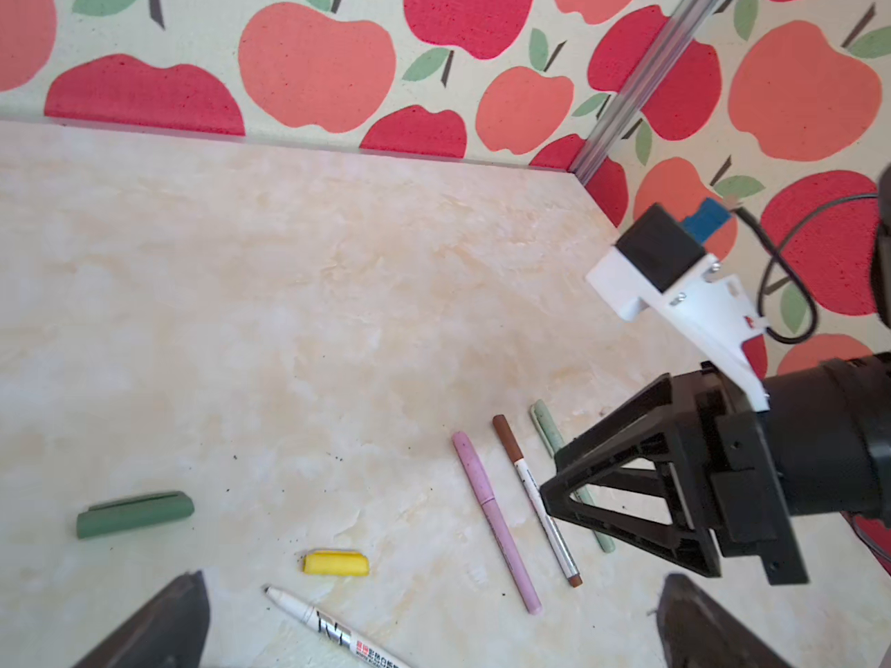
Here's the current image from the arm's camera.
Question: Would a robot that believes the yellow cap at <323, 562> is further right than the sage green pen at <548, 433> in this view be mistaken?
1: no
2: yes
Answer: 2

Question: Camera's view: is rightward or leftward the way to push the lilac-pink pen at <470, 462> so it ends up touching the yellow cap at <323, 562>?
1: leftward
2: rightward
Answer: 1

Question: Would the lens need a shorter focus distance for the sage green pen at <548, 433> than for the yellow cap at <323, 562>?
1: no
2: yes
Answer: 1

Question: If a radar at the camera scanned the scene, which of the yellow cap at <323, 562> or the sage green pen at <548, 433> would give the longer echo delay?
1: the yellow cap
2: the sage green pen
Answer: 2

